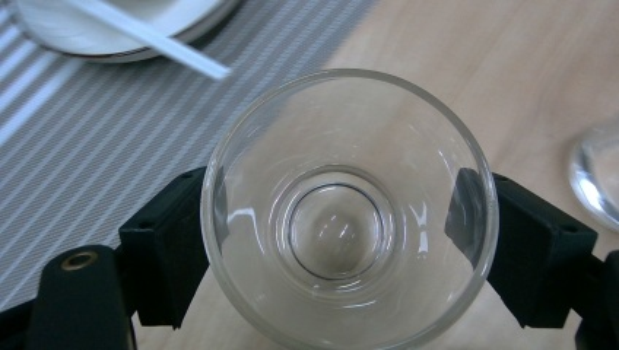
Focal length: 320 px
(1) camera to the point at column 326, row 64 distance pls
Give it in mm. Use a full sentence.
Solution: The depth of the point at column 326, row 64 is 213 millimetres.
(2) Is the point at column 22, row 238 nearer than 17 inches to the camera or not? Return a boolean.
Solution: True
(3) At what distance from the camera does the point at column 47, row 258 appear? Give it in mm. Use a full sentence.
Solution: In this image, the depth of the point at column 47, row 258 is roughly 196 millimetres.
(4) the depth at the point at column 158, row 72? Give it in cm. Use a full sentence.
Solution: Relative to the camera, the point at column 158, row 72 sits at a depth of 22.5 centimetres.
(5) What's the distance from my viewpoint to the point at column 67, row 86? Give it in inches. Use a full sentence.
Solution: Along the camera's viewing axis, the point at column 67, row 86 is 9.1 inches out.
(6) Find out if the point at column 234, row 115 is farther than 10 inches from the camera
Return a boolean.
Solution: False
